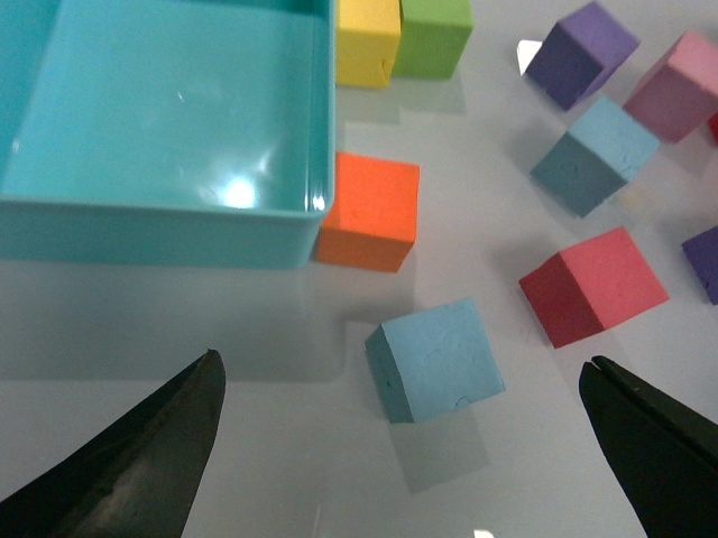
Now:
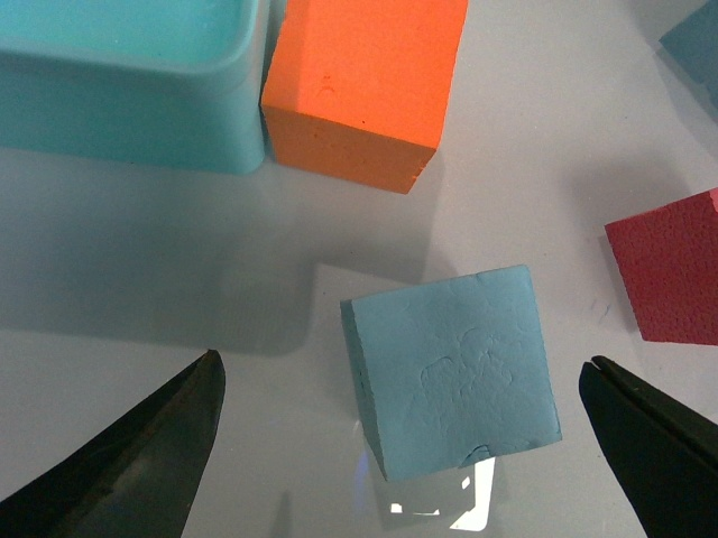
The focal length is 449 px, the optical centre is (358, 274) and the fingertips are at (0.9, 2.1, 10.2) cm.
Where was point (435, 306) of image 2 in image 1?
[426, 323]
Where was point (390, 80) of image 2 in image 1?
[386, 209]
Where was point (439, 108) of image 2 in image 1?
[412, 222]
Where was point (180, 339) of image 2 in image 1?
[261, 377]
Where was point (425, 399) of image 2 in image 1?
[428, 374]
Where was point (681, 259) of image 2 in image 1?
[558, 291]
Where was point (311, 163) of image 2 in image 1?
[339, 258]
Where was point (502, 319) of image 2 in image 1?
[462, 327]
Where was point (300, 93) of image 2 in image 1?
[341, 220]
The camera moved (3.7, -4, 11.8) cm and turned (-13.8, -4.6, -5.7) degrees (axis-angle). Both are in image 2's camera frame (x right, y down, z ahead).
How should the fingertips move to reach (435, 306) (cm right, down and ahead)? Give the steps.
Same point in image 1: (426, 323)
Lens distortion: small
Without the rotation = (426, 323) rotated by (13.8, 4.6, 5.7) degrees = (464, 223)
Disparity in y = 223 - 306 = -83 px
Pixels from centre = 223 - 274 = -51 px
Depth = (focal length × move down - pixels from centre × move ahead) / disparity = (449 × (-4) - (-51) × 11.8) / (-83) = (-1796 - (-601.8)) / (-83) = -1194.2 / (-83) = 14.4 cm
Right of the camera = (x - centre x) × depth / focal length = (435 - 358) × 14.4 / 449 = 2.5 cm
Down from the camera = (y - centre y) × depth / focal length = (306 - 274) × 14.4 / 449 = 1.0 cm
From the fingertips = (right, down, depth) - fingertips = (2.5, 1.0, 14.4) - (0.9, 2.1, 10.2) = (1.6, -1.1, 4.2) cm
Between the fingers? no
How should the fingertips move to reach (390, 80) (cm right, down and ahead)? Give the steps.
Same point in image 1: (386, 209)
Lens distortion: small
Without the rotation = (386, 209) rotated by (13.8, 4.6, 5.7) degrees = (438, 97)
Disparity in x = 438 - 390 = 48 px
Pixels from centre = 438 - 358 = 80 px
Depth = (focal length × move right - pixels from centre × move ahead) / disparity = (449 × 3.7 - 80 × 11.8) / 48 = (1661.3 - 944) / 48 = 717.3 / 48 = 14.9 cm
Right of the camera = (x - centre x) × depth / focal length = (390 - 358) × 14.9 / 449 = 1.1 cm
Down from the camera = (y - centre y) × depth / focal length = (80 - 274) × 14.9 / 449 = -6.4 cm
From the fingertips = (right, down, depth) - fingertips = (1.1, -6.4, 14.9) - (0.9, 2.1, 10.2) = (0.2, -8.5, 4.7) cm
Between the fingers? no
